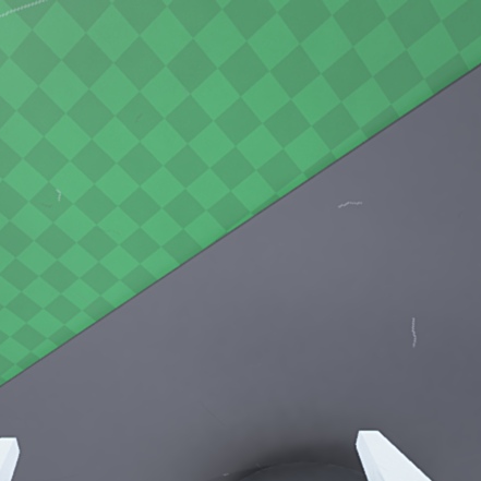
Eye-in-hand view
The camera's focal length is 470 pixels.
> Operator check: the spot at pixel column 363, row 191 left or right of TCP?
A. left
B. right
B
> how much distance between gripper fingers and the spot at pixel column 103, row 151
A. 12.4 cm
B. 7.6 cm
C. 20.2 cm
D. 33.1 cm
A
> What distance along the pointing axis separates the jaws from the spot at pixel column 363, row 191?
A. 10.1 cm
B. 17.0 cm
A
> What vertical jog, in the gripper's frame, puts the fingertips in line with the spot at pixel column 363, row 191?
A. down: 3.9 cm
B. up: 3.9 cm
B
